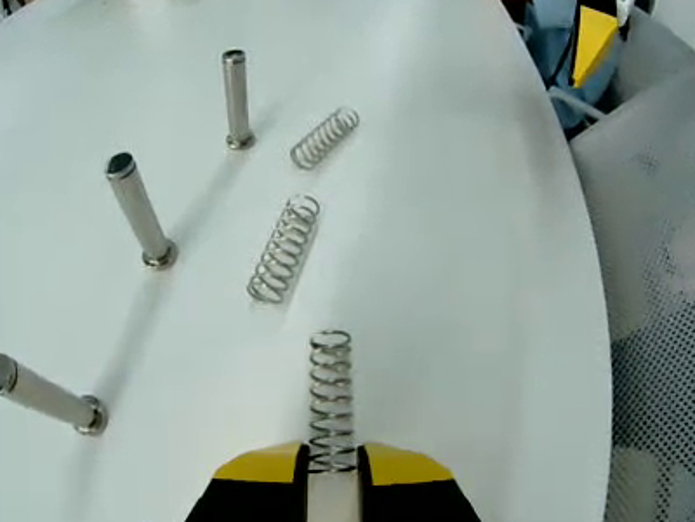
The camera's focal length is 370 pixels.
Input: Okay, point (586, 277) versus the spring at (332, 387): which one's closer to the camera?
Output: Of point (586, 277) and the spring at (332, 387), the lower depth value goes to the spring at (332, 387).
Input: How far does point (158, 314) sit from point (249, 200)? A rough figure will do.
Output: The 3D distance between point (249, 200) and point (158, 314) comes to 7 cm.
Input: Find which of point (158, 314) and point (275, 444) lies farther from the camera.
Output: For point (158, 314) versus point (275, 444), the deeper object is point (158, 314).
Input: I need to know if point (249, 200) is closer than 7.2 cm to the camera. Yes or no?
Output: no
